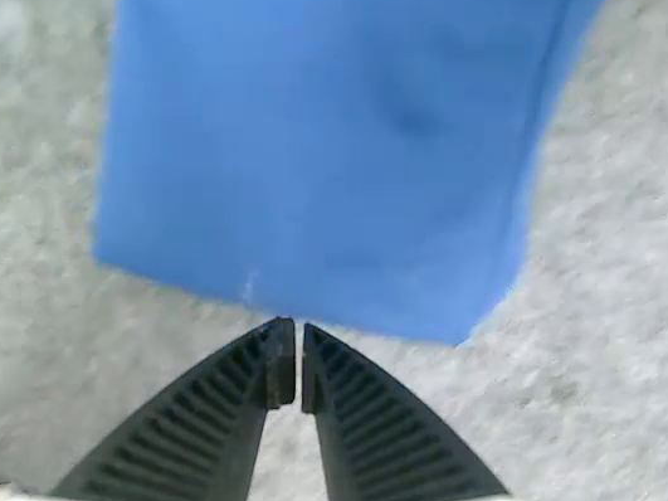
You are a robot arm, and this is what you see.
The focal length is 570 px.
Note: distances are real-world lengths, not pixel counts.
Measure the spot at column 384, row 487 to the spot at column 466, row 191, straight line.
Around 14.7cm.

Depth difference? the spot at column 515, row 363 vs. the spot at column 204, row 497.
Around 18.4cm.

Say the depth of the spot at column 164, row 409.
Around 9.9cm.

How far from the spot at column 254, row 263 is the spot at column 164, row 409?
Around 11.0cm.

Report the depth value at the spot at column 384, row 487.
Around 8.5cm.

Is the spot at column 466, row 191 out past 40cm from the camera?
No.

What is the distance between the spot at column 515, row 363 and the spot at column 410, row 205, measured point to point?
Around 10.5cm.

